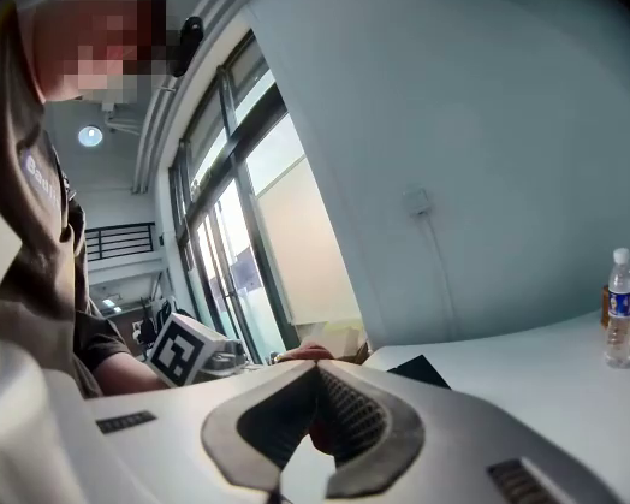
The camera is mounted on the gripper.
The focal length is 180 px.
The surface at x=311, y=102 vs the surface at x=332, y=258: is the first one nearer the camera? yes
Guess how far the surface at x=403, y=267 is from the lens. (in metres) 0.66 metres
Estimate the true distance between the surface at x=269, y=288 and the surface at x=263, y=294. (in metres) 0.16 metres
between the surface at x=263, y=294 and the surface at x=194, y=124 which is further from camera the surface at x=194, y=124
How much more distant than the surface at x=269, y=288 is the surface at x=215, y=267? (in metres) 0.56 metres
Calculate the distance from the surface at x=215, y=267 to the surface at x=194, y=124. (in metres) 2.67 metres
